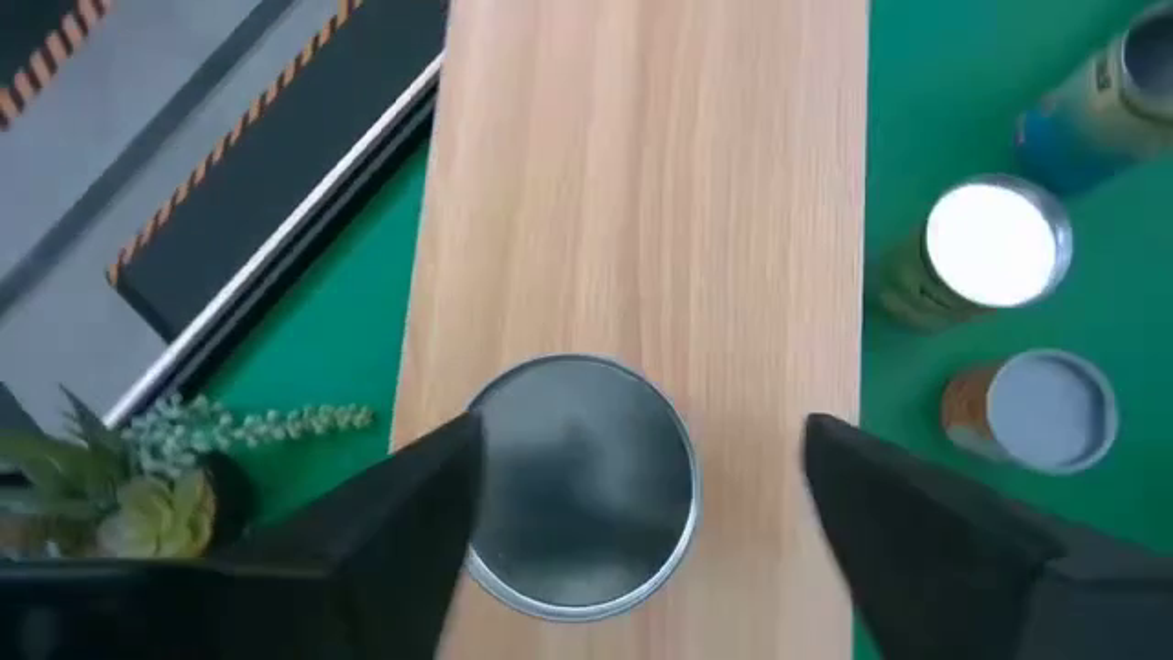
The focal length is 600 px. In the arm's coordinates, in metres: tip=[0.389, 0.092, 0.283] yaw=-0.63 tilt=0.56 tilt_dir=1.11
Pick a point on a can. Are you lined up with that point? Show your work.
Can: pixel (983, 263)
Spot straight below the gripper: (652, 448)
Offset right in the image ≈ 0.167 m
Offset up in the image ≈ 0.091 m
Image right, in the arm's axes = (cos(yaw), sin(yaw)) = (cos(-0.63), sin(-0.63)) = (0.808, -0.589)
Image up, in the arm's axes = (-sin(yaw), cos(yaw)) = (0.589, 0.808)
Move = offset right × image right + offset up × image up = 0.167 × (0.808, -0.589) + 0.091 × (0.589, 0.808) = (0.189, -0.025) m
Goal = tip + move = (0.389, 0.092) + (0.189, -0.025) = (0.578, 0.067) m
Length of the move = √(0.189² + (-0.025)²) = 0.191 m
Lined up (within 0.02 m)? 0.191 ≥ 0.02, so no
